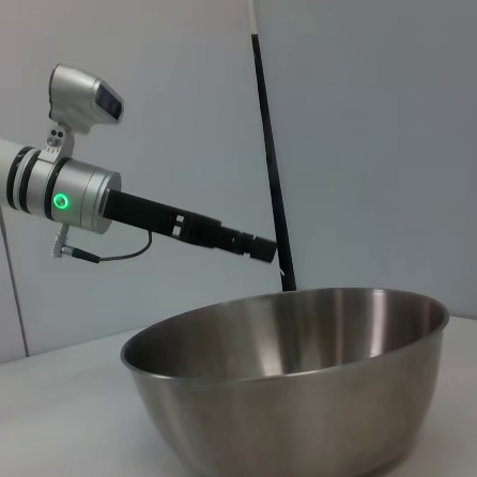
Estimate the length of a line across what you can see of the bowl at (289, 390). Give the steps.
True span ≈ 18.1 cm
Opposite edges: (147, 407), (436, 375)
Span in pixels = sqrt((436 - 147)^2 + (407 - 375)^2) = 291 px
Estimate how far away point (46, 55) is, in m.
0.835
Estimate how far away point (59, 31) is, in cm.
83.9
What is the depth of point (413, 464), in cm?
41.8
